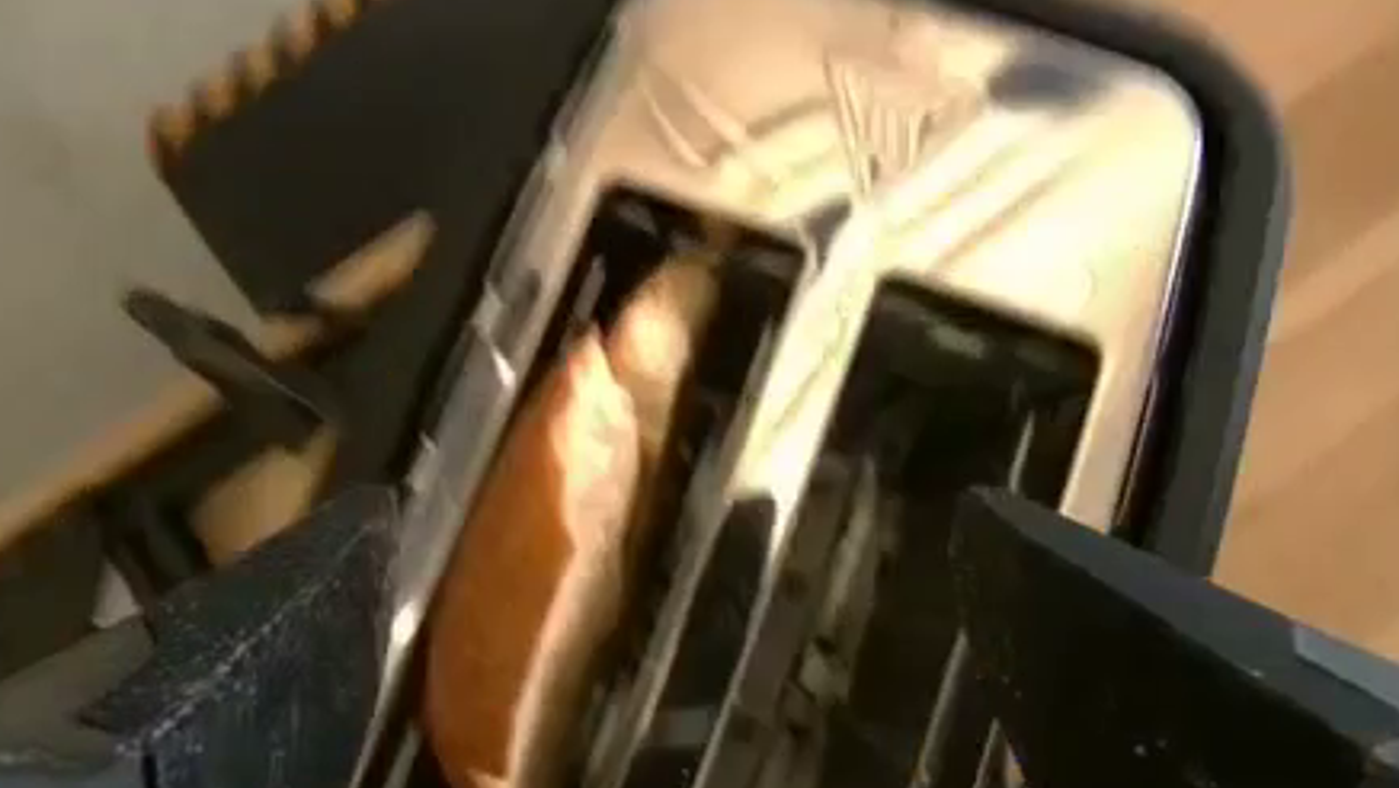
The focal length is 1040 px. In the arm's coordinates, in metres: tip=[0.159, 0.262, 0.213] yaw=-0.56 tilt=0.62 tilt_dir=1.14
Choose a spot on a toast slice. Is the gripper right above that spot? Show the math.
Toast slice: at (552, 526)
Going straight down, the gripper lands at: (675, 553)
Gap right in the picture ≈ -0.017 m
Gap up in the picture ≈ 0.003 m
Picture right, in the arm's axes = (cos(yaw), sin(yaw)) = (cos(-0.56), sin(-0.56)) = (0.847, -0.531)
Picture up, in the arm's axes = (-sin(yaw), cos(yaw)) = (0.531, 0.847)
Move = gap right * picture right + gap up * picture up = -0.017 * (0.847, -0.531) + 0.003 * (0.531, 0.847) = (-0.013, 0.012) m
Target = tip + move = (0.159, 0.262) + (-0.013, 0.012) = (0.146, 0.274) m
Length of the move = sqrt((-0.013)^2 + 0.012^2) = 0.018 m
Lined up (within 0.02 m)? 0.018 < 0.02, so yes
